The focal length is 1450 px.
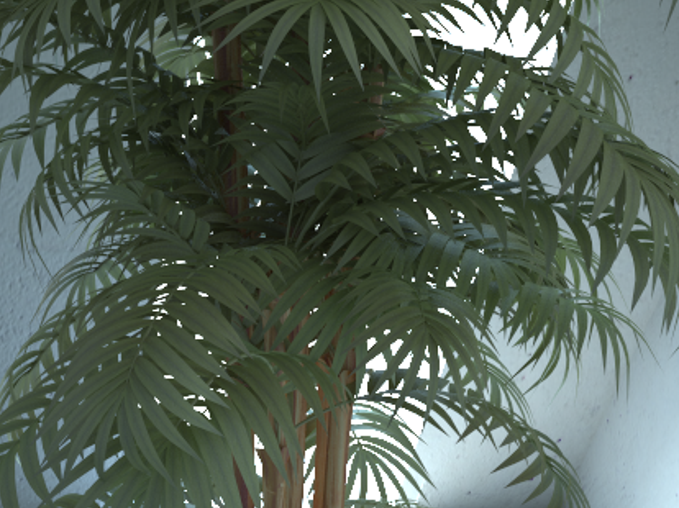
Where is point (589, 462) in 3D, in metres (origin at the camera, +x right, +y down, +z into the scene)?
(0.59, 0.50, 3.49)

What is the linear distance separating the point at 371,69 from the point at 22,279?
158 centimetres

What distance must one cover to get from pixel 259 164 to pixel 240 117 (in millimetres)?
127

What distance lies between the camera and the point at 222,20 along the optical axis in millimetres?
1327

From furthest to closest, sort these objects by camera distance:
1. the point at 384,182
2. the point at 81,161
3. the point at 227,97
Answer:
1. the point at 81,161
2. the point at 227,97
3. the point at 384,182

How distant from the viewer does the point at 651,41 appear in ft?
8.86

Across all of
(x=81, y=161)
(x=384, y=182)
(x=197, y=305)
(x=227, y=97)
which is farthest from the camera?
(x=81, y=161)

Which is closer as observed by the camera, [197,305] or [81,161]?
[197,305]

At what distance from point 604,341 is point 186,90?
0.47 m

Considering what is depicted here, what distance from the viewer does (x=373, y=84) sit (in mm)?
1428

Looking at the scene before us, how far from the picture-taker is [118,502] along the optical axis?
103cm

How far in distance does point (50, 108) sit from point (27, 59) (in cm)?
15

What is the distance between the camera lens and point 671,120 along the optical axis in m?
2.84

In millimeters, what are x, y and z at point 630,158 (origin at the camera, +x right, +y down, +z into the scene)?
(238, -79, 1206)

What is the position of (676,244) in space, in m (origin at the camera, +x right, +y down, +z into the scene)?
(0.24, -0.01, 1.06)

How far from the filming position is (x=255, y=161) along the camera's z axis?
1.35m

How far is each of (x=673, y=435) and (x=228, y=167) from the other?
190cm

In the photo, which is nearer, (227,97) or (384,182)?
(384,182)

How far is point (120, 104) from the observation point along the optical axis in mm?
1457

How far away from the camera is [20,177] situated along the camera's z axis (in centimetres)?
262

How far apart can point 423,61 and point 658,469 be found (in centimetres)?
214

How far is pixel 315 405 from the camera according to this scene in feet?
3.72

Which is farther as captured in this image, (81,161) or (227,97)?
(81,161)
